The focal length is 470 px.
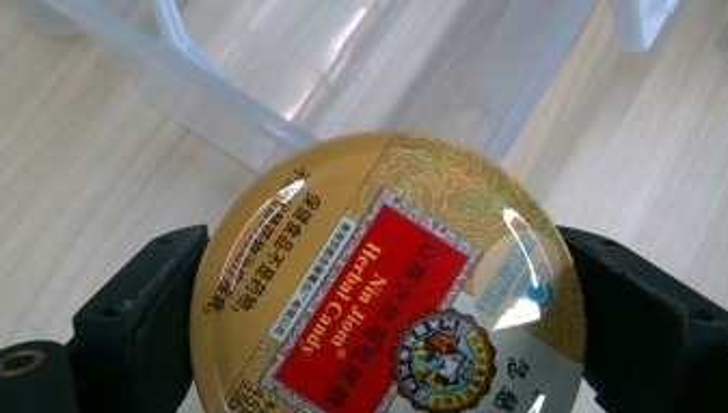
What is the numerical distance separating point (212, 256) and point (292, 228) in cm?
1.5

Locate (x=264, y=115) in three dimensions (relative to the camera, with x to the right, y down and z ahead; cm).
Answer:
(-3.0, -2.7, 13.9)

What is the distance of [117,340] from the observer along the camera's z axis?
0.204ft

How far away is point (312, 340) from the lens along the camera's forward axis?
7.7 cm

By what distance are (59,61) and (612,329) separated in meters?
0.283

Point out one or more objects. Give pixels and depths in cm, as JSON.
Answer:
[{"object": "round tin", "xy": [387, 312], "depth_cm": 7.9}]

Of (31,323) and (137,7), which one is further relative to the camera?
(137,7)

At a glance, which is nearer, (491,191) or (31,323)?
(491,191)

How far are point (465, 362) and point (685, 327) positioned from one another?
32 millimetres

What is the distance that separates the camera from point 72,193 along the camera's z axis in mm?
229

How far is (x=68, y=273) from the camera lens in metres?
0.218

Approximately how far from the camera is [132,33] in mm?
142

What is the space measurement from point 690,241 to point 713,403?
0.207 meters

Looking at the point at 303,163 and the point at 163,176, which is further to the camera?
the point at 163,176

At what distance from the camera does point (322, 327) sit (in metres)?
0.078

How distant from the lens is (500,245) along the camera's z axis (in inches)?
3.22

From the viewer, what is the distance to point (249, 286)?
3.09 inches

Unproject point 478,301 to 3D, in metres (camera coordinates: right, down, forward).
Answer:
(0.019, 0.016, 0.080)
